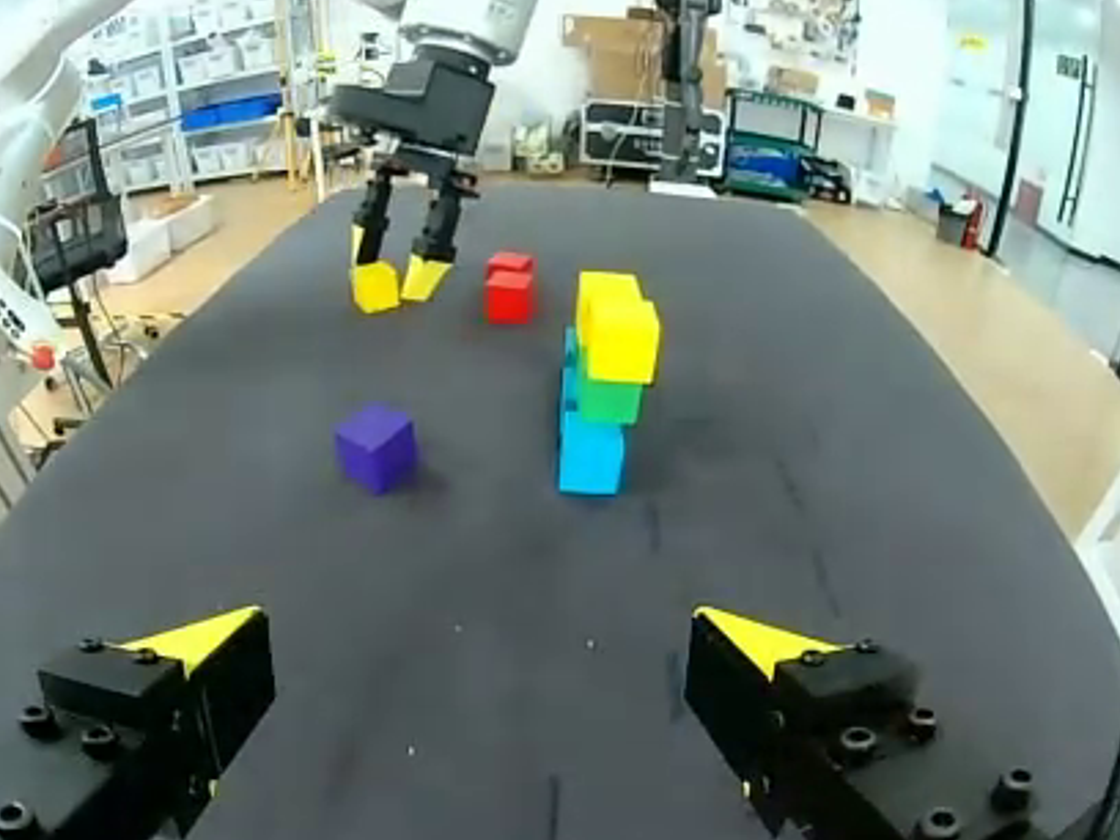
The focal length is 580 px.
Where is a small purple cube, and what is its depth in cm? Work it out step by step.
Pixel: (377, 440)
Opposite edges: (355, 416), (402, 477)
Span in pixels = √((402 − 355)² + (477 − 416)²) = 77 px
Actual span ≈ 3.9 cm
Depth = focal length × actual span ÷ span in pixels = 580 × 3.9 ÷ 77 = 29.4 cm
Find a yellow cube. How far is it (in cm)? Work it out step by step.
Pixel: (621, 352)
Opposite edges: (621, 300), (621, 382)
Span in pixels = 382 − 300 = 82 px
Actual span ≈ 3.8 cm
Depth = focal length × actual span ÷ span in pixels = 580 × 3.8 ÷ 82 = 26.9 cm
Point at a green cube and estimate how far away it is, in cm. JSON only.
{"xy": [608, 404], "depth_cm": 27.3}
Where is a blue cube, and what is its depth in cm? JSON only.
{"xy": [588, 462], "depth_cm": 28.6}
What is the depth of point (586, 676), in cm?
20.9
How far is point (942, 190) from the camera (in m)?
3.807
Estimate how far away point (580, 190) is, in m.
0.759
